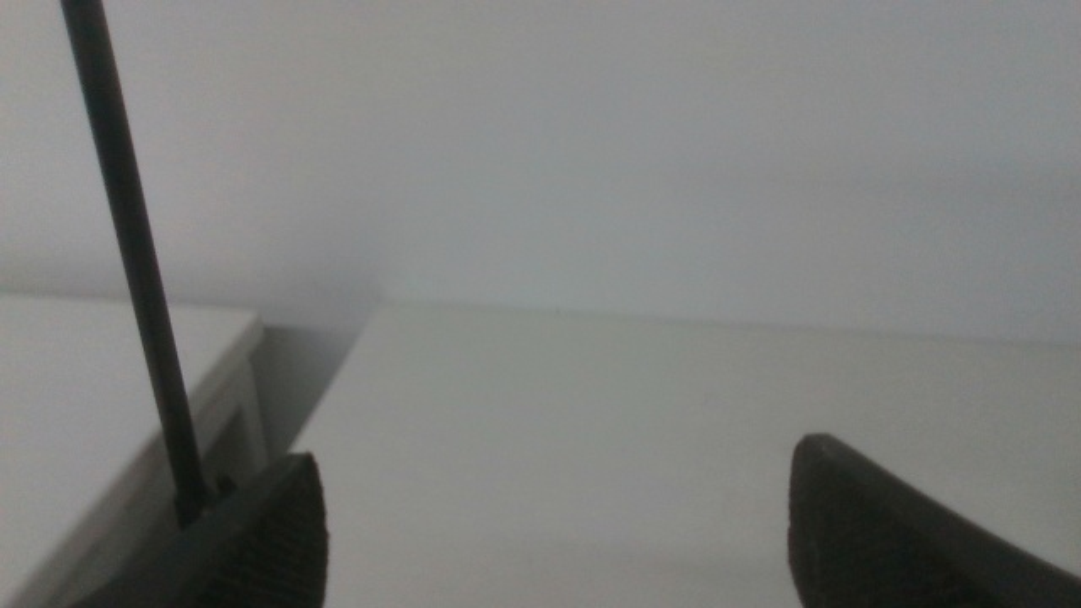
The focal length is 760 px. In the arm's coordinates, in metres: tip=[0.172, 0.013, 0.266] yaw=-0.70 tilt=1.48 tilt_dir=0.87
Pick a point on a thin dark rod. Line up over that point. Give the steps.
Thin dark rod: pixel (137, 254)
Where the gripper would land: below the image
Gap right in the image ≈ -0.236 m
Gap up in the image ≈ 0.325 m
Image right, in the arm's axes = (cos(yaw), sin(yaw)) = (cos(-0.70), sin(-0.70)) = (0.765, -0.644)
Image up, in the arm's axes = (-sin(yaw), cos(yaw)) = (0.644, 0.765)
Move = gap right · image right + gap up · image up = -0.236 · (0.765, -0.644) + 0.325 · (0.644, 0.765) = (0.029, 0.401) m
Goal = tip + move = (0.172, 0.013) + (0.029, 0.401) = (0.201, 0.414) m
Length of the move = √(0.029² + 0.401²) = 0.402 m
Lined up to begin with (within 0.02 m)? 0.402 ≥ 0.02, so no
